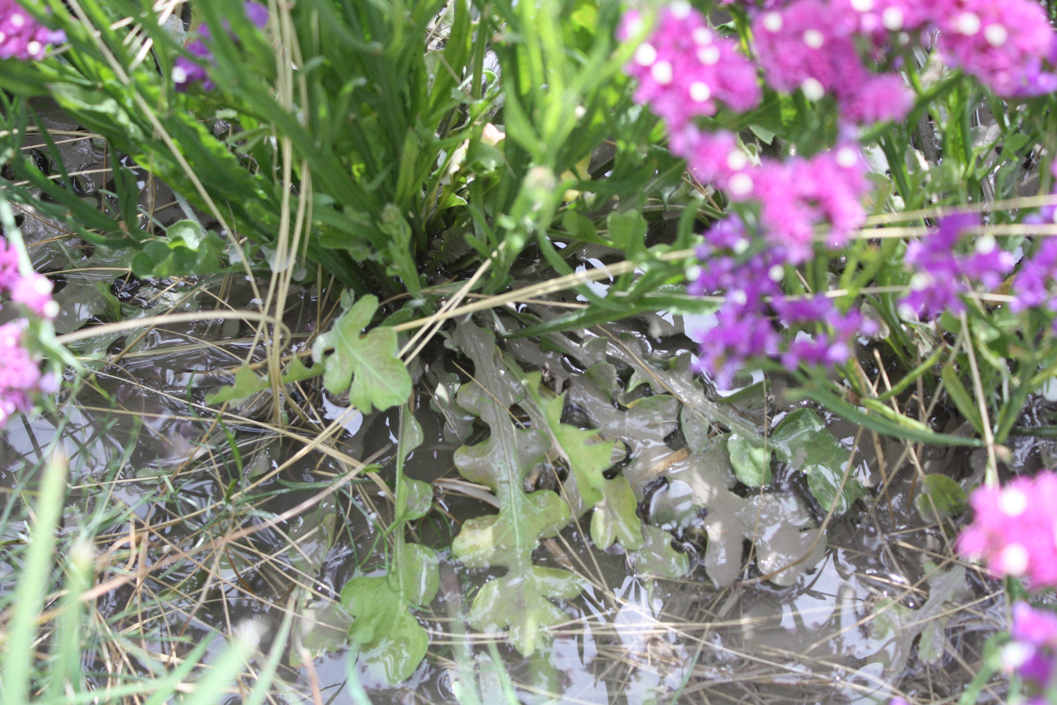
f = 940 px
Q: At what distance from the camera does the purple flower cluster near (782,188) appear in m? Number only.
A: 0.258
